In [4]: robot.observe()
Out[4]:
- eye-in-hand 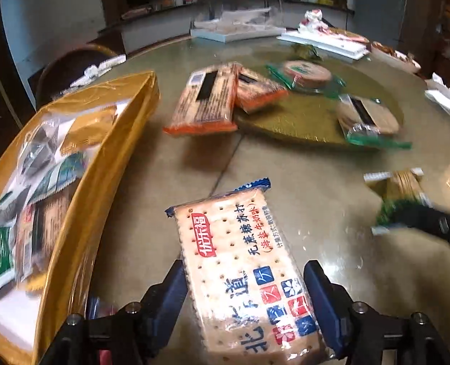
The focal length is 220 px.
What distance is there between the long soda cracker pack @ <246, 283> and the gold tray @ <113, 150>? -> approx 14.1 centimeters
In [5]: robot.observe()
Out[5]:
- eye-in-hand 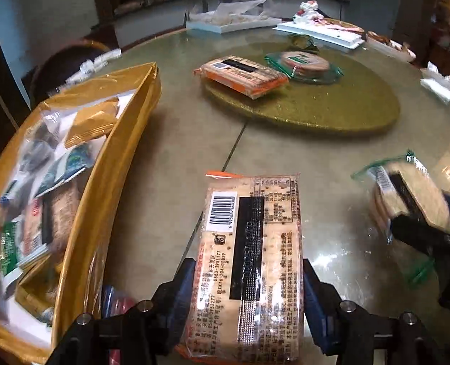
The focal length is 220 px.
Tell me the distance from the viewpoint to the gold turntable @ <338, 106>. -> 24.4 centimeters.
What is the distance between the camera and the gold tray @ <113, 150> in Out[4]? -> It's roughly 16.2 centimeters from the lens.
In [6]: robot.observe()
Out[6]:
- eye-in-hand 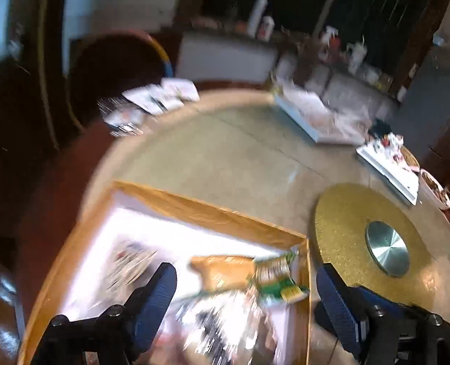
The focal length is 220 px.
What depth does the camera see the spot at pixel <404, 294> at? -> About 24.2 centimeters from the camera.
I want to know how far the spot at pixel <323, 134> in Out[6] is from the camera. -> It's about 51.0 centimeters away.
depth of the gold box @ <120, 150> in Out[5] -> Its depth is about 16.2 centimeters.
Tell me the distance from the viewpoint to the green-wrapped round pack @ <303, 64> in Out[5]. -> Estimated at 26.9 centimeters.
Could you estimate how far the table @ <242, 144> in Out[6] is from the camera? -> Estimated at 45.8 centimeters.
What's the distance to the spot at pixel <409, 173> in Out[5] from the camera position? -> About 12.9 centimeters.
